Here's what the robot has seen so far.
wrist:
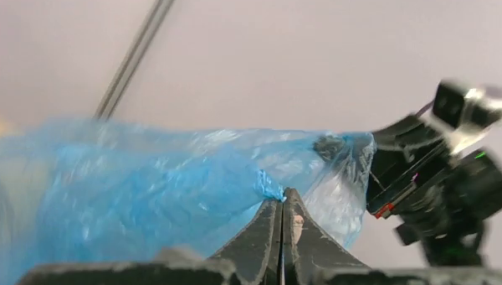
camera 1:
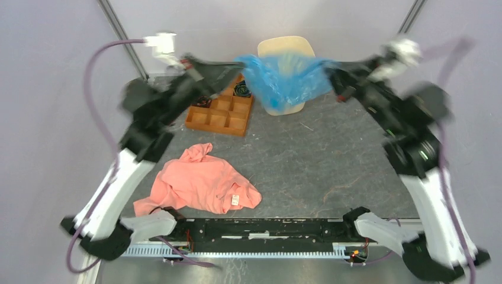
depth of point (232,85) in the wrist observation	85.5 centimeters.
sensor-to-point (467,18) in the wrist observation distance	65.8 centimeters.
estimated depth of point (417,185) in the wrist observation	32.8 centimeters.
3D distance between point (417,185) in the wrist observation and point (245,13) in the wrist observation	61.6 centimeters.
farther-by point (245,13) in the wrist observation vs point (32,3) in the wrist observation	15.8 centimeters.
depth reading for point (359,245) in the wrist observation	79.6 centimeters.
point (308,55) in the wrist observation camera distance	78.1 centimeters.
